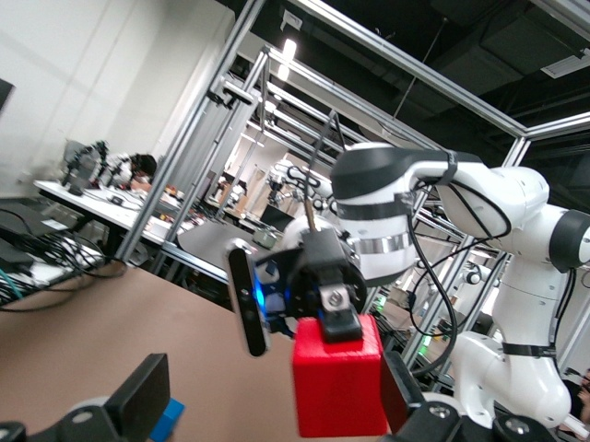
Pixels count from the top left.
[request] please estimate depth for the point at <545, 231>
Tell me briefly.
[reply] I'd say 0.587 m.
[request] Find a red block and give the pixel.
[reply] <339, 378>
